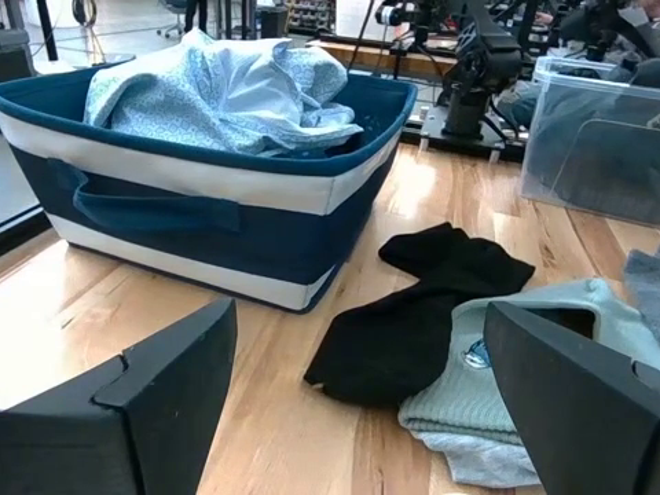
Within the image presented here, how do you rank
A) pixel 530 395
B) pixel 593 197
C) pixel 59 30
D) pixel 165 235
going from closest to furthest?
pixel 530 395
pixel 165 235
pixel 593 197
pixel 59 30

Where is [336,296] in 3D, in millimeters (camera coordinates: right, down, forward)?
(5, 40, 365)

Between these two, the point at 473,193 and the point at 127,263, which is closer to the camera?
the point at 127,263

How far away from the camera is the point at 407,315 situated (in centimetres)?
32.1

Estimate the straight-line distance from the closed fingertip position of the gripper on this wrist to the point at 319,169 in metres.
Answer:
0.15

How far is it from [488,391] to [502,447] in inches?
1.41

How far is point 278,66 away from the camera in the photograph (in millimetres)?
350

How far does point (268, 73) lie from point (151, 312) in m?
0.21

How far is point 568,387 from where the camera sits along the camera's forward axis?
76 millimetres

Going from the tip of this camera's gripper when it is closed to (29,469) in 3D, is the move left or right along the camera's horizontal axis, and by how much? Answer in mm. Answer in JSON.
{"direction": "left", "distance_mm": 36}

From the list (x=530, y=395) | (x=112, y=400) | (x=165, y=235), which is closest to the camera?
(x=112, y=400)

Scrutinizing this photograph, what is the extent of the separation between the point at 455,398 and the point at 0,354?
28.6 cm

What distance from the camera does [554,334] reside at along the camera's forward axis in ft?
0.28

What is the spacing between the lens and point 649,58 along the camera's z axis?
1.722 feet

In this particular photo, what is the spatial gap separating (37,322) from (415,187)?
0.44 metres

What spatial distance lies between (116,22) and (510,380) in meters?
4.76

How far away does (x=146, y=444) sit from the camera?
6.3 centimetres

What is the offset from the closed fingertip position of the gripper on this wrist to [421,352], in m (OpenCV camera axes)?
(0.049, 0.046, 0.169)

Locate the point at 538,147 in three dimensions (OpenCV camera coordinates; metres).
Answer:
(0.252, -0.121, 0.541)

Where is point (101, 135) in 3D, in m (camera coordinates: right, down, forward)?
(-0.140, -0.069, 0.269)

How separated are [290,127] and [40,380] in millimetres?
242

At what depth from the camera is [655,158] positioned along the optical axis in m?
0.50

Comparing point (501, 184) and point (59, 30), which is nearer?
point (501, 184)

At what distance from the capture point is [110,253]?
0.37 meters

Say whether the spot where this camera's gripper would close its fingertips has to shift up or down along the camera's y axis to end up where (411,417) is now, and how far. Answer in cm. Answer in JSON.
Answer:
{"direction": "down", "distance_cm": 7.5}

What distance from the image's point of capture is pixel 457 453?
0.23 m

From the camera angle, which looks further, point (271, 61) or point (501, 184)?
point (501, 184)
